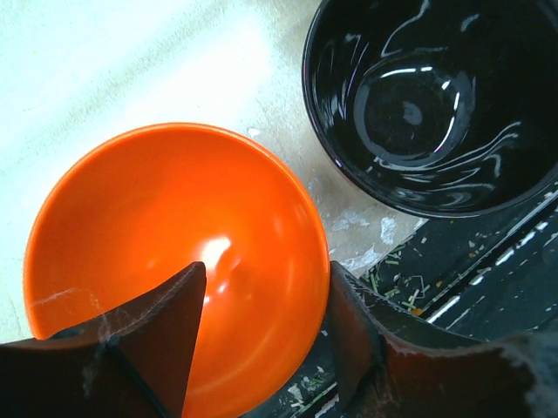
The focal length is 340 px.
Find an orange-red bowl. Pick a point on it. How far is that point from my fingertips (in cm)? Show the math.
Where the fingertips would meet: at (264, 269), depth ≈ 14.8 cm
Orange-red bowl: at (174, 226), depth ≈ 15.9 cm
Forward = object depth − fingertip depth = 15.9 − 14.8 = 1.1 cm
Right of the fingertips ≈ -4.3 cm
Down from the fingertips ≈ -1.8 cm
Distance = √(forward² + right² + down²) = √(1.1² + (-4.3)² + (-1.8)²) = 4.8 cm
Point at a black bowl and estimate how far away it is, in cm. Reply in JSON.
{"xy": [427, 104], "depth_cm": 17.1}
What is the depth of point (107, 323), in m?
0.080
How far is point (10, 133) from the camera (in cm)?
18.4
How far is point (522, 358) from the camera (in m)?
0.034
